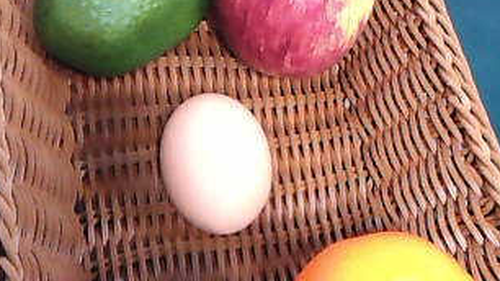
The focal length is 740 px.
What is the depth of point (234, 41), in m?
0.328
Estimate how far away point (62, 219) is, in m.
0.278
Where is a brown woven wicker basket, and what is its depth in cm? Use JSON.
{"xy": [384, 142], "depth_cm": 33.8}
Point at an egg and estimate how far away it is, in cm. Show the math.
Pixel: (218, 165)
Edge pixels: (215, 93), (215, 232)
Size in the image = 232 − 93 = 139 px
Real size ≈ 5.7 cm
Depth = focal length × real size ÷ size in the image = 740 × 5.7 ÷ 139 = 30.3 cm
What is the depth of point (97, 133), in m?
0.317
